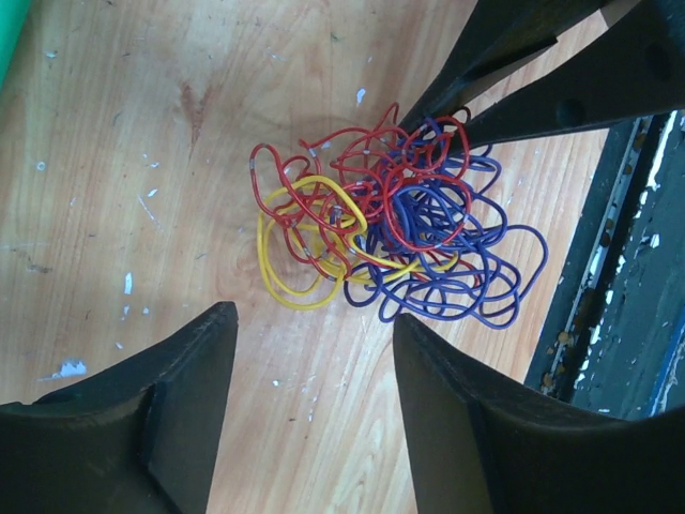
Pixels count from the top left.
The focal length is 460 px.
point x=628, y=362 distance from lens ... 29 cm.
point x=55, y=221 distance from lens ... 17 cm.
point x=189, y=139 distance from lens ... 18 cm.
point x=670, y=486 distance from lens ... 4 cm.
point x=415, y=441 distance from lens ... 12 cm.
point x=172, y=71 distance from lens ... 17 cm.
